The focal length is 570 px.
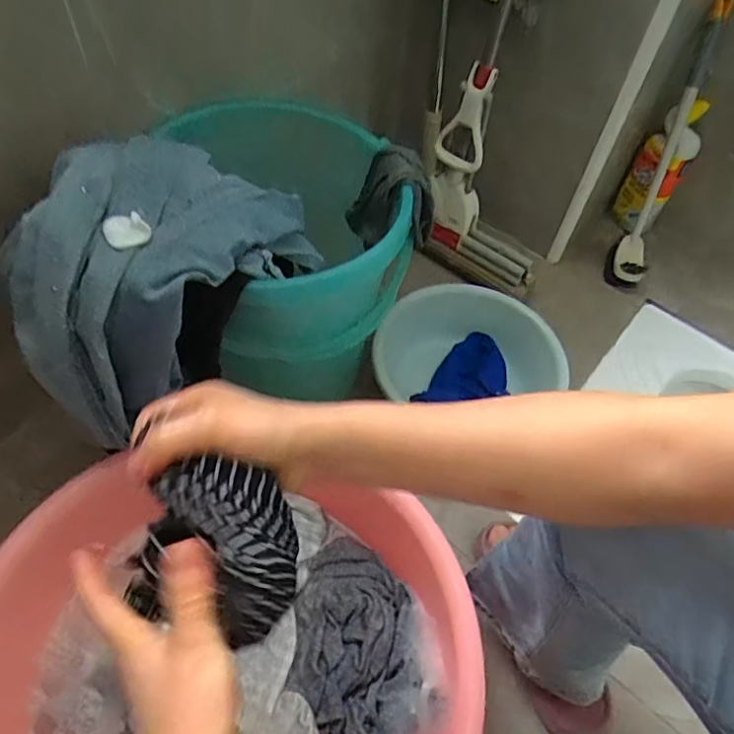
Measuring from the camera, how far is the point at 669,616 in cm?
35.6

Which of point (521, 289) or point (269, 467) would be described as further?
point (521, 289)

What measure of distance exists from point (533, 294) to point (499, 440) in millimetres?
835

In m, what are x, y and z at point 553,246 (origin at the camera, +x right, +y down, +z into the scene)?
(0.401, -0.259, 1.223)

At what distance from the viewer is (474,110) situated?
89.6 centimetres

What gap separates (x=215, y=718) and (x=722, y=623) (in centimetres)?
29.3

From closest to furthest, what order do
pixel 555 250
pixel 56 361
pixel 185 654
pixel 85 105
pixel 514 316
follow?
pixel 185 654 < pixel 56 361 < pixel 85 105 < pixel 514 316 < pixel 555 250

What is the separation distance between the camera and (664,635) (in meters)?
0.366

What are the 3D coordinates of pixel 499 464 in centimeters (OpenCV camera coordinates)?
(7.3, 5.3, 31.4)

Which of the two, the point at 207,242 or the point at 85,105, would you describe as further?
the point at 85,105

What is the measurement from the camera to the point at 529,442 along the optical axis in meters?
0.308

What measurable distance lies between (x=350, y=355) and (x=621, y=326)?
69.5 cm

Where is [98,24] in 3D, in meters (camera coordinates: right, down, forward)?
(-0.280, -0.357, 0.594)

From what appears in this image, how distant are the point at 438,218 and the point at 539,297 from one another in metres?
0.250

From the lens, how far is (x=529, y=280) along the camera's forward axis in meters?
1.072

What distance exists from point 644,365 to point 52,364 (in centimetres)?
96.5

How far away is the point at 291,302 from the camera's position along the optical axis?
59.4 cm

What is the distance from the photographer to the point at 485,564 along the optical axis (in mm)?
648

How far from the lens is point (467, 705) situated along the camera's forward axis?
0.523 metres

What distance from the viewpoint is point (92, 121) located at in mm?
640

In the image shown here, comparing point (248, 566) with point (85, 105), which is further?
point (85, 105)

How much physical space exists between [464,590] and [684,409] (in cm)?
36.8

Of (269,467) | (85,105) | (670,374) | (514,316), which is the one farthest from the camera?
(670,374)
